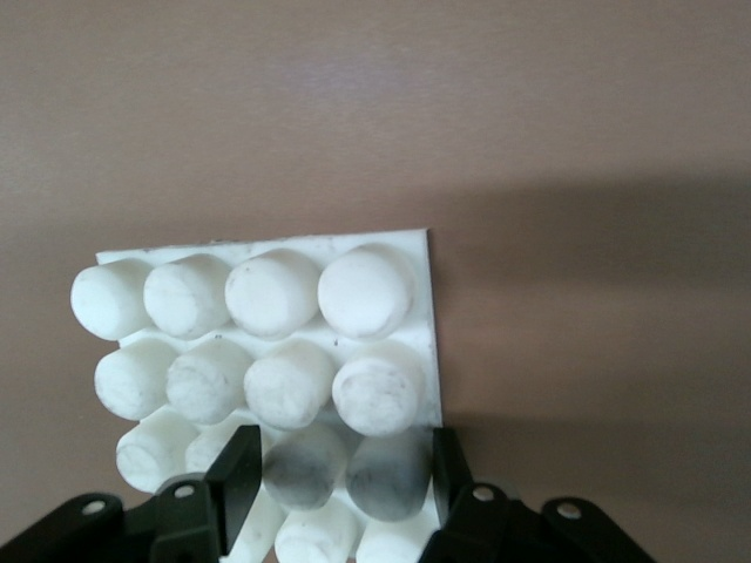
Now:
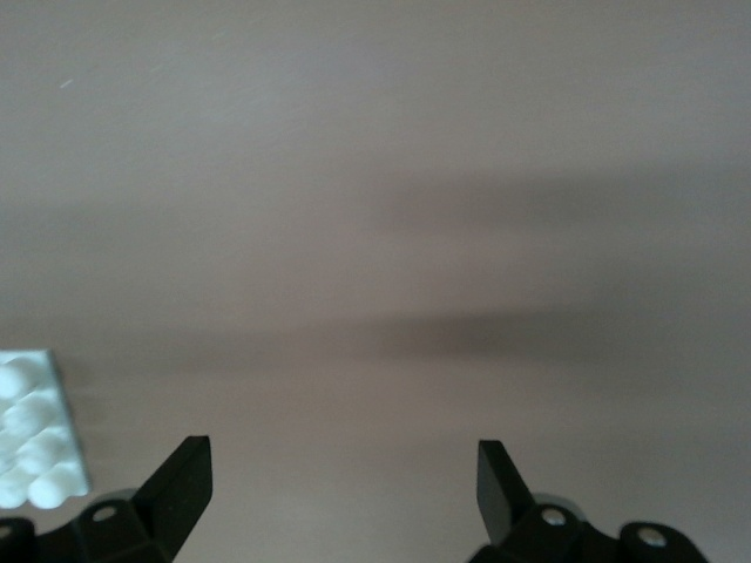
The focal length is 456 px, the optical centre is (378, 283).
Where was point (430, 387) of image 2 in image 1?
out of view
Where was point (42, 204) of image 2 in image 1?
[94, 40]
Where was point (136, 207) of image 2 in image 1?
[262, 21]
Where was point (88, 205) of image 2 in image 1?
[171, 31]
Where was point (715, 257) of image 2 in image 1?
out of view
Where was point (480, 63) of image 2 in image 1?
out of view
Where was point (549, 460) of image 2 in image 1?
out of view
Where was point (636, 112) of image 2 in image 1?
out of view
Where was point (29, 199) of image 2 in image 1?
[73, 33]
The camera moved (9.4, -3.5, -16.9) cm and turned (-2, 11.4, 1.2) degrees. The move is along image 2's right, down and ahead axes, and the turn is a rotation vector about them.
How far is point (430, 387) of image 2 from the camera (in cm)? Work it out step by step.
Match in image 1: out of view, so can't triangulate
Depth by eye ≈ 31.7 cm
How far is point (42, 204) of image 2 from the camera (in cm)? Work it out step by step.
Match in image 1: (94, 40)
Lens distortion: small
Corrected for the turn = (94, 40) rotated by (2, -11.4, -1.2) degrees = (-67, -17)
Parallax in y = -17 − 204 = -221 px
Pixels from centre = -17 − 283 = -300 px
Depth = (focal length × move down − pixels from centre × move ahead) / parallax = (456 × (-3.5) − (-300) × (-16.9)) / (-221) = (-1596 − 5070) / (-221) = -6666 / (-221) = 30.2 cm
